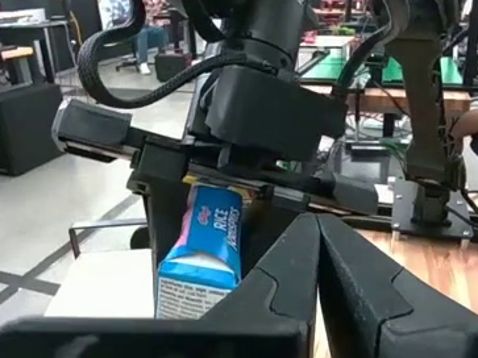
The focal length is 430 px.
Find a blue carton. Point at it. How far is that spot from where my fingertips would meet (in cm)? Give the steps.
Where the fingertips would meet: at (321, 235), depth ≈ 11.0 cm
Blue carton: at (198, 277), depth ≈ 19.2 cm
Forward = object depth - fingertip depth = 19.2 - 11.0 = 8.2 cm
Right of the fingertips ≈ -4.8 cm
Down from the fingertips ≈ 3.3 cm
Distance = √(forward² + right² + down²) = √(8.2² + (-4.8)² + 3.3²) = 10.1 cm
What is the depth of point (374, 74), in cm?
180.8
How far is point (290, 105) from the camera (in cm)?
21.8
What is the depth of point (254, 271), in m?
0.072
